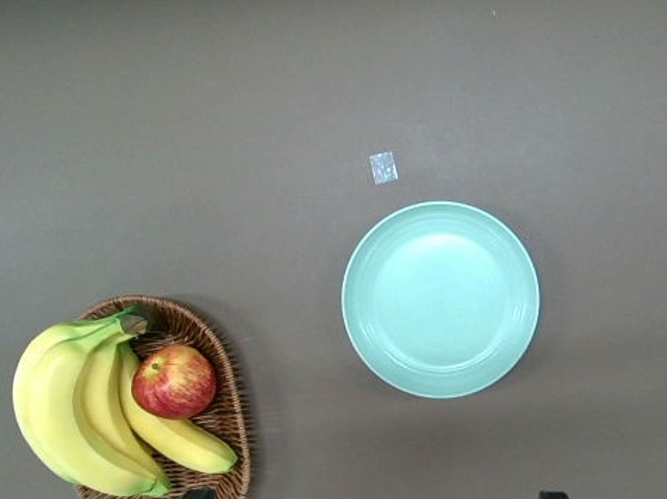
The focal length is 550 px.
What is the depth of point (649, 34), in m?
0.528
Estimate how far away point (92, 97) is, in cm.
58.2
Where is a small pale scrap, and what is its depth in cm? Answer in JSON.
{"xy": [382, 162], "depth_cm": 56.2}
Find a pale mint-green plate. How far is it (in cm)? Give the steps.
Location: (442, 296)
Edges: (341, 300), (539, 300)
Size in pixels = 539 − 341 = 198 px
True size ≈ 19.7 cm
Depth = focal length × true size ÷ size in pixels = 550 × 19.7 ÷ 198 = 54.7 cm
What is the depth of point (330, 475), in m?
0.599
